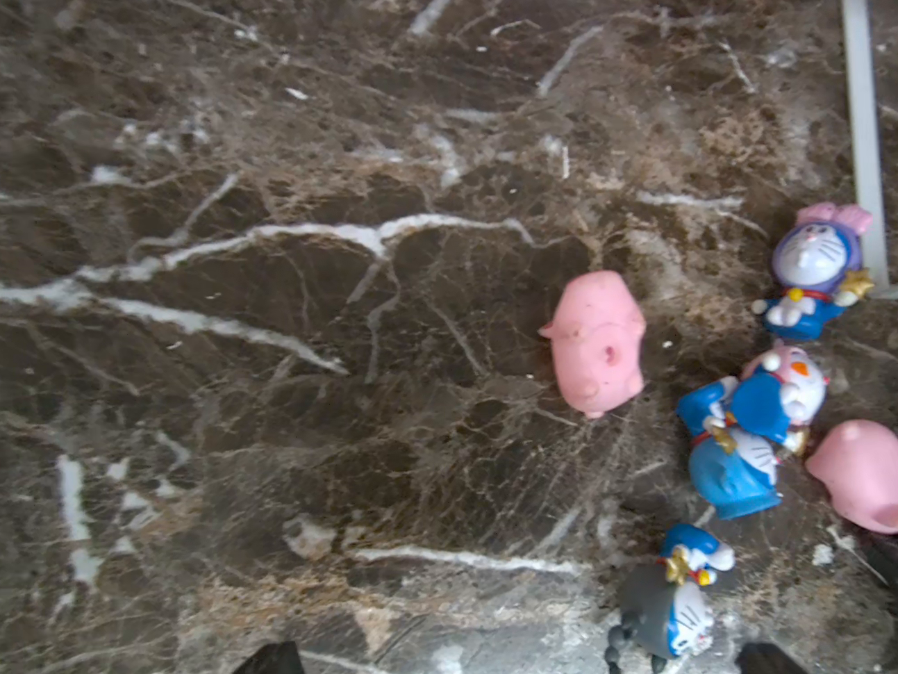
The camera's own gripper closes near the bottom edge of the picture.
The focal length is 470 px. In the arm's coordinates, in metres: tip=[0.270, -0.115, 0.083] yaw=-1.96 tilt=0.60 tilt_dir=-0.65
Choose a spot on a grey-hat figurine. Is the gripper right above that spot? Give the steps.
Grey-hat figurine: pixel (665, 613)
Going straight down, the gripper lands at: (482, 573)
Offset right in the picture: about 0.057 m
Offset up in the picture: about -0.008 m
Picture right, in the arm's axes = (cos(yaw), sin(yaw)) = (cos(-1.96), sin(-1.96)) = (-0.379, -0.925)
Picture up, in the arm's axes = (-sin(yaw), cos(yaw)) = (0.925, -0.379)
Move = offset right * picture right + offset up * picture up = 0.057 * (-0.379, -0.925) + (-0.008) * (0.925, -0.379) = (-0.029, -0.050) m
Target = tip + move = (0.270, -0.115) + (-0.029, -0.050) = (0.241, -0.165) m
Distance to move = sqrt((-0.029)^2 + (-0.050)^2) = 0.058 m
Lined up (within 0.02 m)? 0.058 >= 0.02, so no
